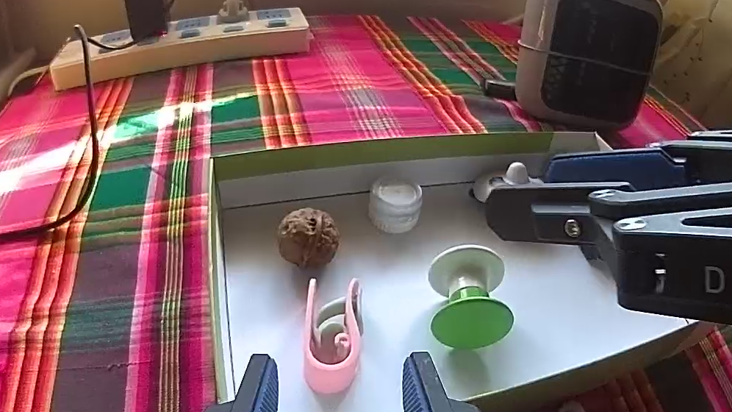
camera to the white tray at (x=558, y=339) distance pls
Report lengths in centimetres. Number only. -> 18.9
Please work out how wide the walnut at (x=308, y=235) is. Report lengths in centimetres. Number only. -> 2.8
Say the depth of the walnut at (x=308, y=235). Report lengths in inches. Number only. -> 7.7
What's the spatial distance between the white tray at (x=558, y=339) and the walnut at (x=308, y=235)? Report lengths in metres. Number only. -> 0.124
